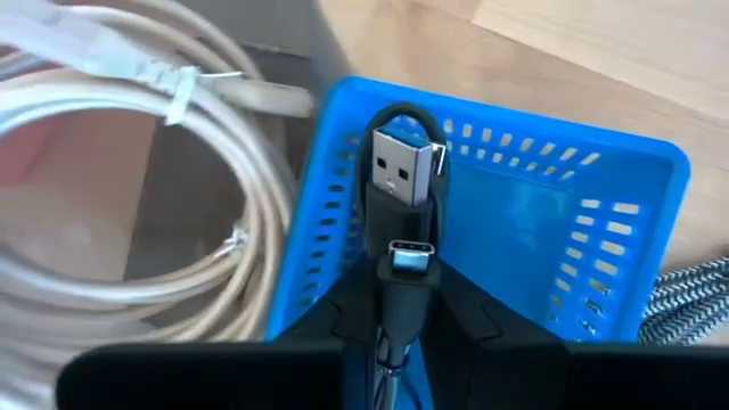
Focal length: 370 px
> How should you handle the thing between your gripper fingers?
Grip it gently and avoid knocking or bending its metal connectors.
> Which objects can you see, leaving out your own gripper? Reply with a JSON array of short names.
["black USB cable", "blue plastic basket", "coiled white cable", "black and white braided cable"]
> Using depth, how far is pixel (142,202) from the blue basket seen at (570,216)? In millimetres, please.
That's roughly 239 mm.
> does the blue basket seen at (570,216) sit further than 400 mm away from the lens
no
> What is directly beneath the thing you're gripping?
A blue plastic basket
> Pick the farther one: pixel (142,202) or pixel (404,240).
Pixel (142,202) is farther.
